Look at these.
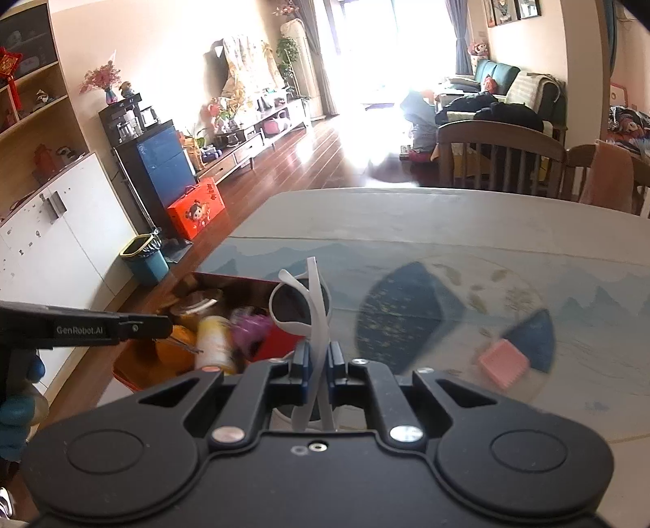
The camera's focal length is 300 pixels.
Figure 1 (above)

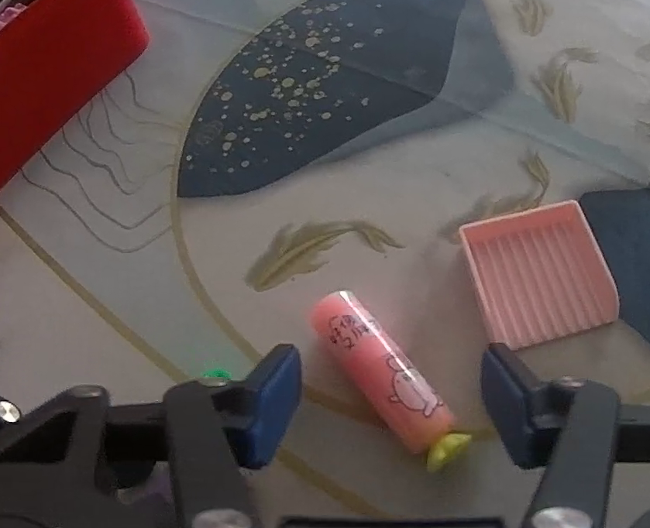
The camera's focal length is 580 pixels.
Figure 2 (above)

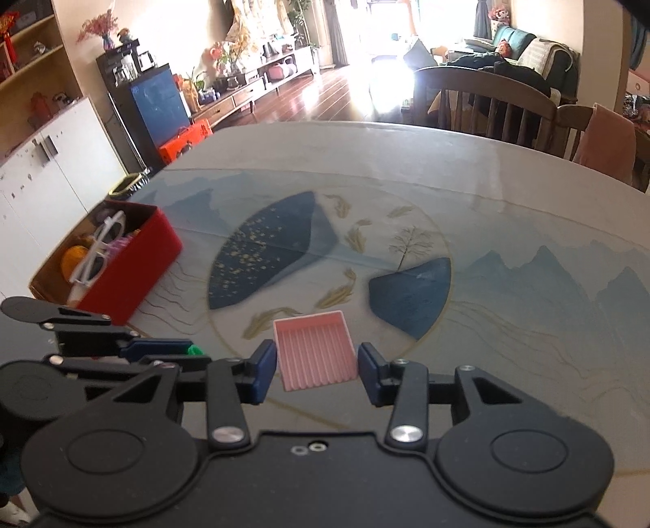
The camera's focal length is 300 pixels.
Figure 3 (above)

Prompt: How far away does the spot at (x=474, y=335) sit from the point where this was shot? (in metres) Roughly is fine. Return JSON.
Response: {"answer_m": 0.2}

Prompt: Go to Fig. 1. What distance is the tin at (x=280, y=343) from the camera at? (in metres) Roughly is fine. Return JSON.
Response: {"answer_m": 0.3}

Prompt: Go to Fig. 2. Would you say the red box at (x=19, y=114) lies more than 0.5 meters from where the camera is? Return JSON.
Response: {"answer": false}

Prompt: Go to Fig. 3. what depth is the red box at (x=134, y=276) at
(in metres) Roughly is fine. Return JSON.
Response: {"answer_m": 0.3}

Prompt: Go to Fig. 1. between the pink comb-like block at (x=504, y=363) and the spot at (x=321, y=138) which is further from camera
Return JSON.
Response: {"answer": "spot at (x=321, y=138)"}

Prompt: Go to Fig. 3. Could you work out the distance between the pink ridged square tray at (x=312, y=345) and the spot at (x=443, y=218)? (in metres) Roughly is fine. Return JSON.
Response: {"answer_m": 0.2}

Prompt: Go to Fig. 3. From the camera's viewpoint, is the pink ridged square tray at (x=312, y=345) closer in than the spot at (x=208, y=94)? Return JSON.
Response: {"answer": true}

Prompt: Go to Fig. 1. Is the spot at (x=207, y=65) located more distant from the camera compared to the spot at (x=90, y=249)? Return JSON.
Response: {"answer": true}

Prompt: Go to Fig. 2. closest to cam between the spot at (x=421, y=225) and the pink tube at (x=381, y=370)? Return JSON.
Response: {"answer": "pink tube at (x=381, y=370)"}

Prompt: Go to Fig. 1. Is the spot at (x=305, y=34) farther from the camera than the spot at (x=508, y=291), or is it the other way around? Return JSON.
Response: {"answer": "spot at (x=305, y=34)"}

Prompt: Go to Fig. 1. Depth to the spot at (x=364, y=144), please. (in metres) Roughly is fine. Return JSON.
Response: {"answer_m": 3.1}

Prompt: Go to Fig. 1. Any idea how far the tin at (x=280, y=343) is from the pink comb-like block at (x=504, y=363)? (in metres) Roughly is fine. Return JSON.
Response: {"answer_m": 0.2}

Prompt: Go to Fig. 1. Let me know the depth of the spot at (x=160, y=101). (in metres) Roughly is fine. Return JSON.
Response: {"answer_m": 2.1}

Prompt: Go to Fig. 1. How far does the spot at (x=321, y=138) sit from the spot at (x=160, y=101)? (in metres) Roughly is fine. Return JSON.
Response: {"answer_m": 2.1}

